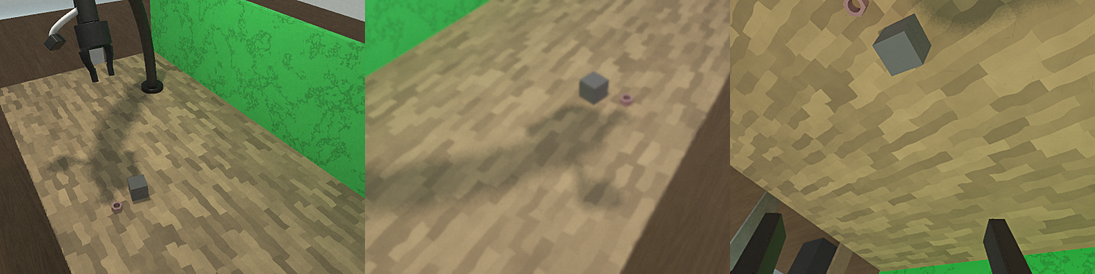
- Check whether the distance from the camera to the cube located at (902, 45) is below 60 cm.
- Yes.
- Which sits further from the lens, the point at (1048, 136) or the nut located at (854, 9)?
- It's the point at (1048, 136).
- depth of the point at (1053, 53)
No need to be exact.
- It's roughly 38 cm from the lens.
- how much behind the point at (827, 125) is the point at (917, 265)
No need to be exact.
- About 31 cm.
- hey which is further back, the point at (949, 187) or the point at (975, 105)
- The point at (949, 187) is more distant.
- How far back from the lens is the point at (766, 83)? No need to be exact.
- That's 53 cm.
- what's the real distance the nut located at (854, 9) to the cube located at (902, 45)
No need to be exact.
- Best guess: 8 cm.
